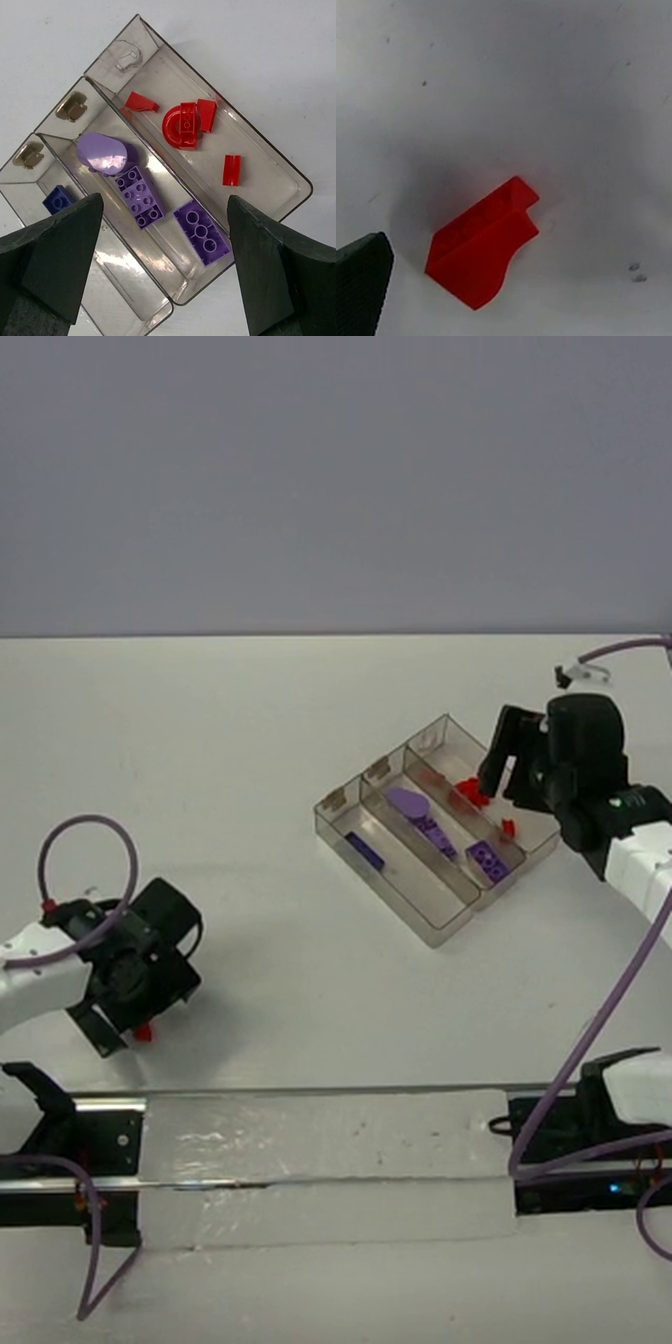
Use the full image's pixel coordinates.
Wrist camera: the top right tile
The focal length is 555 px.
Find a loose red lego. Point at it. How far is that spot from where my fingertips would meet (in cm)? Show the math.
Where the fingertips would meet: pixel (534, 245), depth ≈ 14.9 cm
Loose red lego: pixel (482, 247), depth ≈ 13.9 cm
Forward = object depth - fingertip depth = 13.9 - 14.9 = -1.0 cm
Right of the fingertips ≈ -1.3 cm
Down from the fingertips ≈ -0.1 cm
Distance = √(forward² + right² + down²) = √((-1.0)² + (-1.3)² + (-0.1)²) = 1.6 cm
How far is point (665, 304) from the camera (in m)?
0.171
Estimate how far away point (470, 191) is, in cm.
14.6
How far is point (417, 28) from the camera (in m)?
0.121
